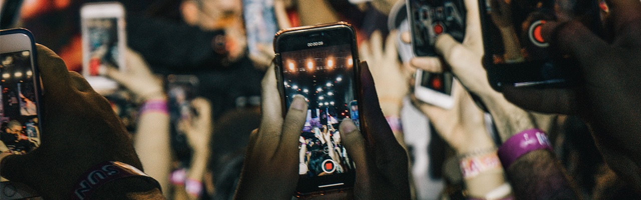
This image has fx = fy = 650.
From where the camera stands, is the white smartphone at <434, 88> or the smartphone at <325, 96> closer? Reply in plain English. Depth-wise, of the white smartphone at <434, 88> and the smartphone at <325, 96>, the nearer is the smartphone.
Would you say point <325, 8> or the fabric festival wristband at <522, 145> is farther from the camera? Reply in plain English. Comparing the fabric festival wristband at <522, 145> and point <325, 8>, the more distant object is point <325, 8>.
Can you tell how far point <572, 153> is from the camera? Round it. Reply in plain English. Looking through the camera, point <572, 153> is about 38 in away.
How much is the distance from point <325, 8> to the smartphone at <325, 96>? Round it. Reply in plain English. Measured point to point, point <325, 8> and the smartphone at <325, 96> are 25 in apart.
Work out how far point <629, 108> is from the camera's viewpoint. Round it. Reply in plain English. Relative to the camera, point <629, 108> sits at a depth of 21 in.
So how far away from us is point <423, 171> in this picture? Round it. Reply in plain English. The camera sees point <423, 171> at a depth of 46 in.
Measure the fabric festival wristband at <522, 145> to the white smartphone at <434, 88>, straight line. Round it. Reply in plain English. The 3D distance between the fabric festival wristband at <522, 145> and the white smartphone at <434, 88> comes to 9 in.
